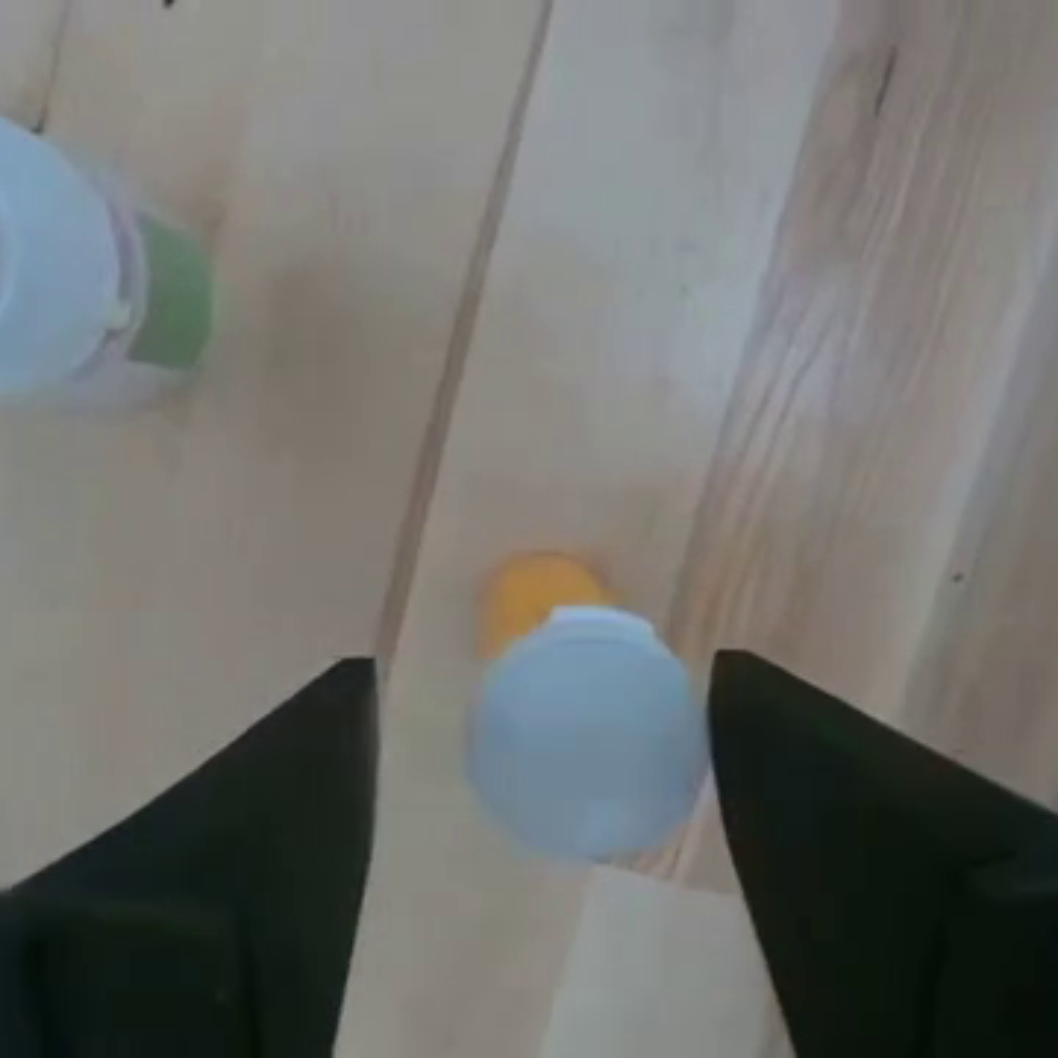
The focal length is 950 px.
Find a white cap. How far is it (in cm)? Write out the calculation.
Pixel: (589, 747)
Edges: (510, 647), (669, 836)
Apparent size = √((669 - 510)² + (836 - 647)²) = 247 px
Real size ≈ 2.7 cm
Distance from the camera = focal length × real size / apparent size = 950 × 2.7 / 247 = 10.4 cm
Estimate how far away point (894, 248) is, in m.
0.15
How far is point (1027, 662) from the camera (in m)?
0.16
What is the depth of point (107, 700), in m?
0.17
